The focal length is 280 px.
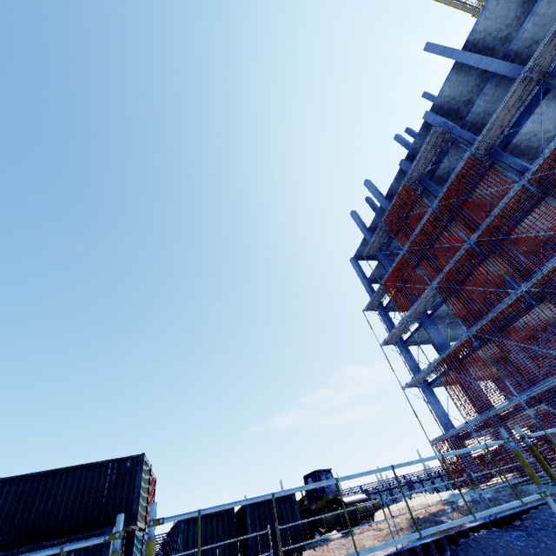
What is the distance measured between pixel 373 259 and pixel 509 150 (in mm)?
18248

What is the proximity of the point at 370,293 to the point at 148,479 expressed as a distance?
80.6 ft

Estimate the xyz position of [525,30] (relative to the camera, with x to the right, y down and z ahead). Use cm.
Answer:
(1459, -1459, 1641)

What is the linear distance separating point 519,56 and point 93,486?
32.9 m

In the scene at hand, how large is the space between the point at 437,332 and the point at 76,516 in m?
24.1

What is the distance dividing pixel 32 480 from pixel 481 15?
3654cm

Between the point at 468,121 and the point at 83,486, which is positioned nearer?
the point at 83,486

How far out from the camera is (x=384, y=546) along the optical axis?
2322 millimetres

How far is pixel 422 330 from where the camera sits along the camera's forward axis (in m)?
24.2

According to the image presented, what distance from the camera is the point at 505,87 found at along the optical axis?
1855cm

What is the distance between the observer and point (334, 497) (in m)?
16.9

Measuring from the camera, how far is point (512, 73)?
1667cm

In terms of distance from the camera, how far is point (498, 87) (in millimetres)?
18453

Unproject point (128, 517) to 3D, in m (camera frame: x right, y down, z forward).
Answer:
(-6.23, 9.95, 11.55)

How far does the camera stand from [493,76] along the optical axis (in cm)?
1803

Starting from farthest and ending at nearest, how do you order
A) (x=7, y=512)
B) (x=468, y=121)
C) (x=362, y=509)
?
(x=468, y=121) → (x=362, y=509) → (x=7, y=512)

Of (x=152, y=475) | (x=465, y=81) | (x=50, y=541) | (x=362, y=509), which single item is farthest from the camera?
(x=465, y=81)

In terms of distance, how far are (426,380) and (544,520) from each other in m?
12.9

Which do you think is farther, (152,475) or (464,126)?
(464,126)

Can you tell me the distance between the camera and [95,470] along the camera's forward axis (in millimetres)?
12445

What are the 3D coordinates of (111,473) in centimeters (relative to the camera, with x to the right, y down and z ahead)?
(-747, 879, 1248)

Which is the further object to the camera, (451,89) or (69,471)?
(451,89)

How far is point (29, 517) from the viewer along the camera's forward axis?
11086mm
